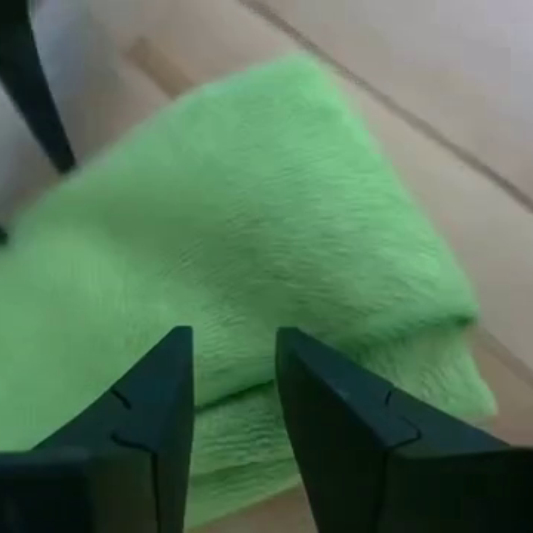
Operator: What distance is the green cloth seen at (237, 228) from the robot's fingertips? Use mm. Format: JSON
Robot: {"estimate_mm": 37}
